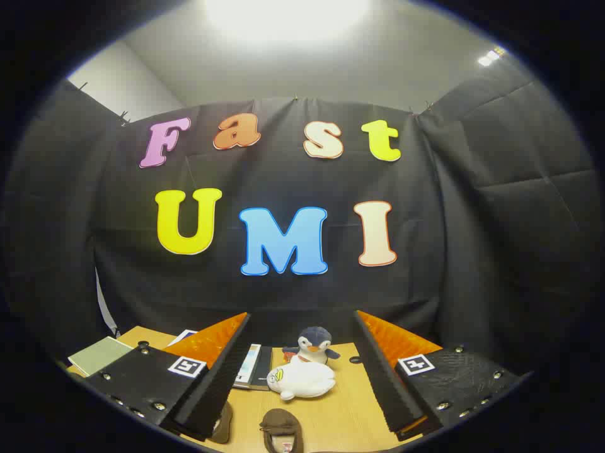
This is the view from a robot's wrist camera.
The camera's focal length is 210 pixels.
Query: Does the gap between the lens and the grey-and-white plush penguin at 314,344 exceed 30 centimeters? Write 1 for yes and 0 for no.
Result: 1
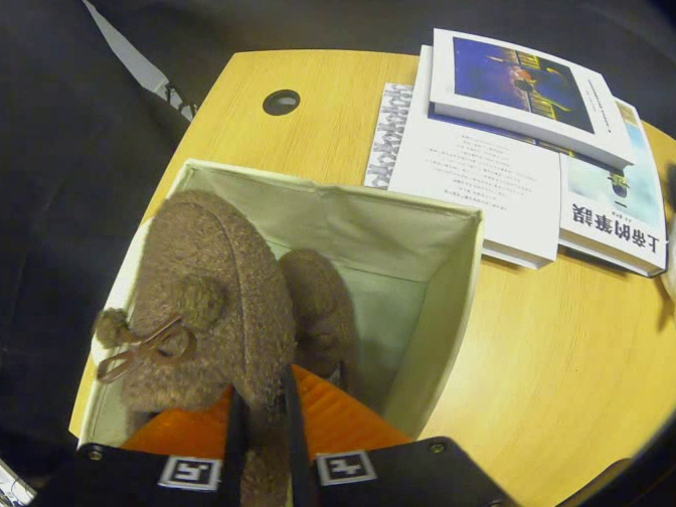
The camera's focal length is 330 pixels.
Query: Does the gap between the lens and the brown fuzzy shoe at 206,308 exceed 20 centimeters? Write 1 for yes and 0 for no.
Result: 0
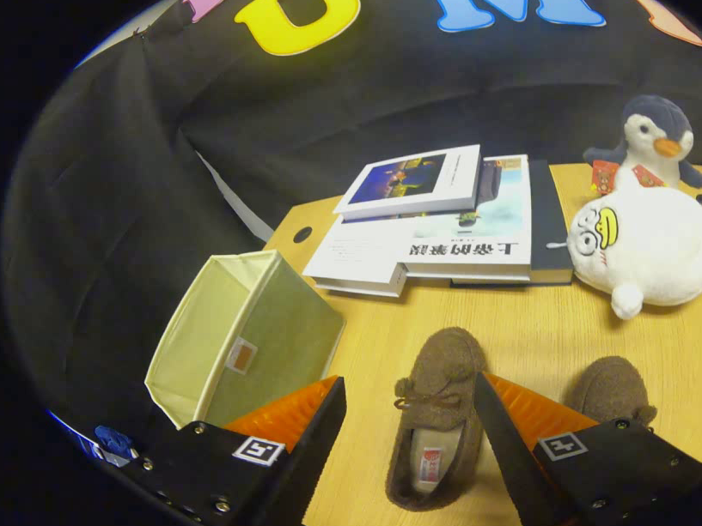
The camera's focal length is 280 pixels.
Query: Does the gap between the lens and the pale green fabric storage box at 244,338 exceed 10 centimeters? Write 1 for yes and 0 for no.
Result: 1
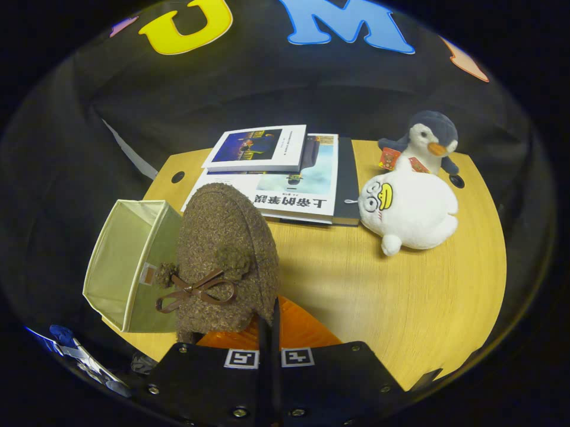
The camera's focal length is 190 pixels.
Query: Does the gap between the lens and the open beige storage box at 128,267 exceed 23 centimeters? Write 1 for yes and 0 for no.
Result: 1
